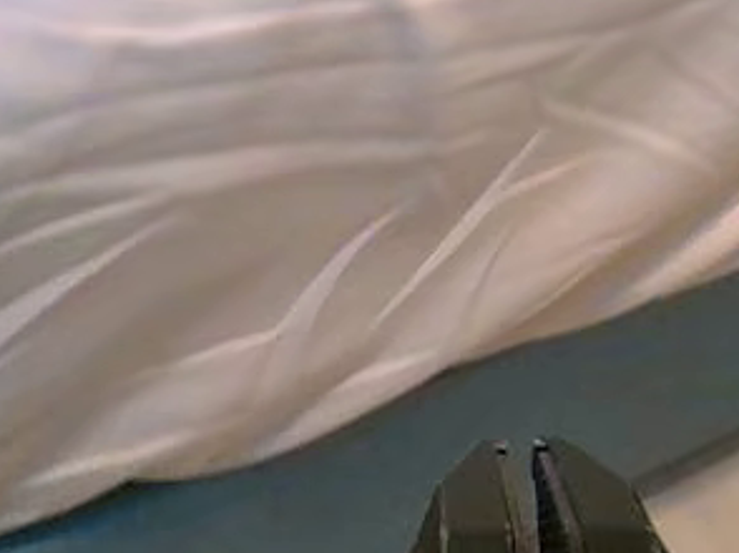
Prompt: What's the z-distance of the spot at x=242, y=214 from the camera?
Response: 10.9 in

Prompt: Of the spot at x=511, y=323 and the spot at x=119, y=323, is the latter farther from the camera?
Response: no

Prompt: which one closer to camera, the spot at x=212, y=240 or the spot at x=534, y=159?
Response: the spot at x=212, y=240

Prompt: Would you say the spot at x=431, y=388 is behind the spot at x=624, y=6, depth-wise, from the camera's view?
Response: yes

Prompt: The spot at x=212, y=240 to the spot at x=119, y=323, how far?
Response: 1.3 in

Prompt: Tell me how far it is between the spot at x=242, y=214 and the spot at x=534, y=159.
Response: 3.8 in

